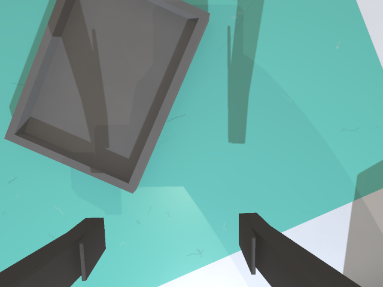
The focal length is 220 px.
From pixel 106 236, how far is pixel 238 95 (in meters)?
0.14

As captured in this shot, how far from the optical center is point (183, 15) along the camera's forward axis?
0.496 feet

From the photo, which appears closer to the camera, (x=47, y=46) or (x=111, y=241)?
(x=47, y=46)

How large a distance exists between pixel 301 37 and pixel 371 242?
0.536ft

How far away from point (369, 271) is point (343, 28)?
0.606 ft

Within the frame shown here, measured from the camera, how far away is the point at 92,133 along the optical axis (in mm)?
158

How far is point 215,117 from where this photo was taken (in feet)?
0.53

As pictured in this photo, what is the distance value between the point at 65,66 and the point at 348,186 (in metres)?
0.23

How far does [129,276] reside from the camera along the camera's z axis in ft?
0.56

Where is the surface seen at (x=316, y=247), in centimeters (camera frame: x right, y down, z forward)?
(9.6, 8.0, 16.9)

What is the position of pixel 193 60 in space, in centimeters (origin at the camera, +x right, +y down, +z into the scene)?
(0.1, -6.0, 15.8)

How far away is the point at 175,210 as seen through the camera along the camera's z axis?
16.6 cm

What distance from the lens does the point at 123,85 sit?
15.6 cm

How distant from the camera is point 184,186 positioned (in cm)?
16.4

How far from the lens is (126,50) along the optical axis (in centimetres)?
15.4
